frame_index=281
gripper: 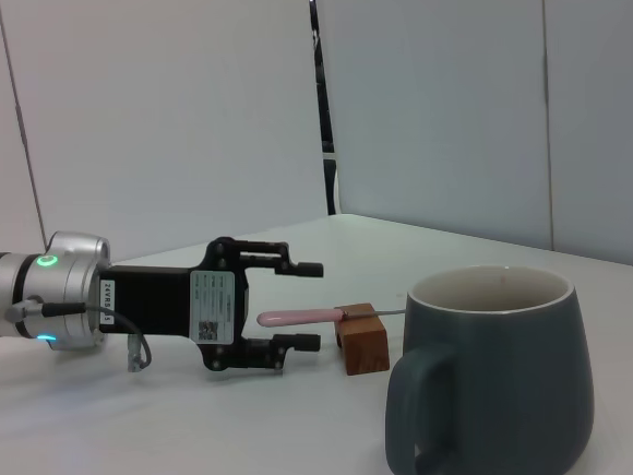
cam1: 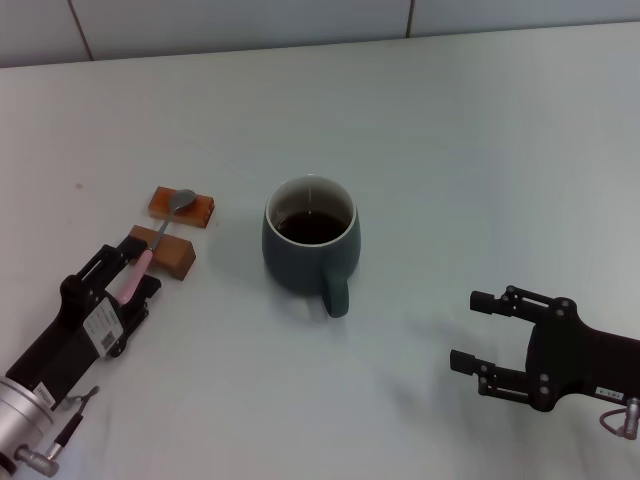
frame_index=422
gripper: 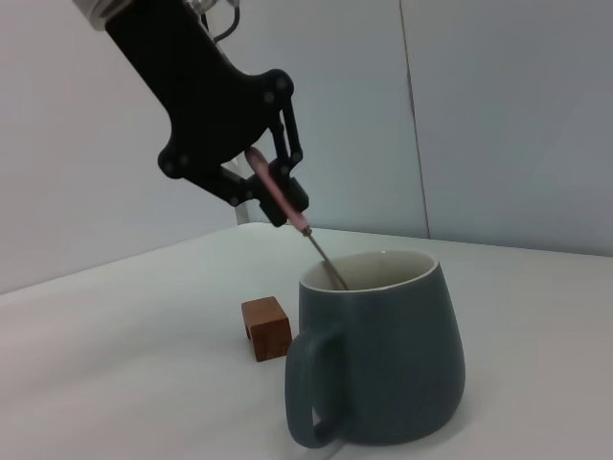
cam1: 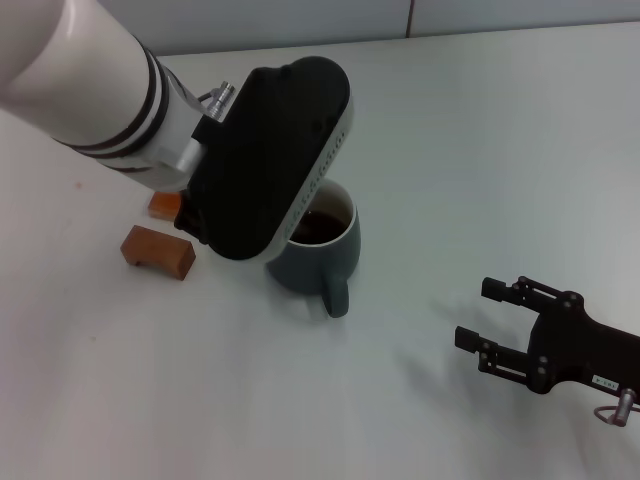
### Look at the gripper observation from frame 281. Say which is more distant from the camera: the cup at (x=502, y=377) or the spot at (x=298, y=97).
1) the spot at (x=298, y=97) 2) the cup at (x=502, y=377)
1)

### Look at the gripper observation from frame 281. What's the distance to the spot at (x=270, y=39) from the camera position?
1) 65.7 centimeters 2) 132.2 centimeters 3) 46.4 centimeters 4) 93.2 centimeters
4)

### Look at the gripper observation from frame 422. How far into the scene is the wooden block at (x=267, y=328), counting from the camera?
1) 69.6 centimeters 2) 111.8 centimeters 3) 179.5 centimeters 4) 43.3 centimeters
4)

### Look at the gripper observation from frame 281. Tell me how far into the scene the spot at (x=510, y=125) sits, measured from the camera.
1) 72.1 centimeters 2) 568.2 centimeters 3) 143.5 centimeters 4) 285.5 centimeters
1)

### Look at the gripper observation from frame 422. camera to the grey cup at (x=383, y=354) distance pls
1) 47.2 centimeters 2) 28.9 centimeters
2)

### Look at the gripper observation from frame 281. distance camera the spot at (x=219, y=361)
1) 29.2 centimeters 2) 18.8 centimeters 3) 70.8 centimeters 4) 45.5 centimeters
4)

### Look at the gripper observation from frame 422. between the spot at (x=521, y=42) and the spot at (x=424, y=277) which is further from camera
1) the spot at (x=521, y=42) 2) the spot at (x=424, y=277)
1)

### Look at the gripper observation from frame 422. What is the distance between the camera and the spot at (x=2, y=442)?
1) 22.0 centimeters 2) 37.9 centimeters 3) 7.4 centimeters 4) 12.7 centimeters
2)

